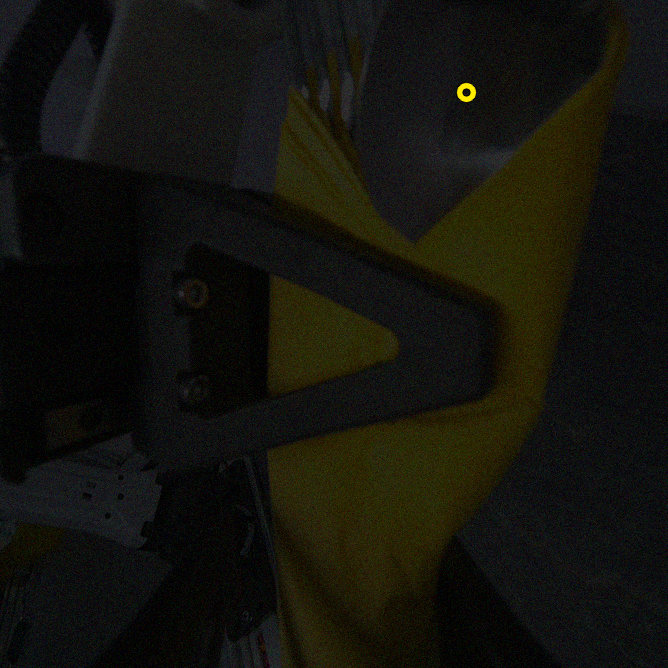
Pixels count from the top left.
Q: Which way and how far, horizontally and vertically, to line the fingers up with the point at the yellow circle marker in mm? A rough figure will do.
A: 24 mm right, then 91 mm up.
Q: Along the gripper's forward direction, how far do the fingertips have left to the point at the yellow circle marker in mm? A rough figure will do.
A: 7 mm.
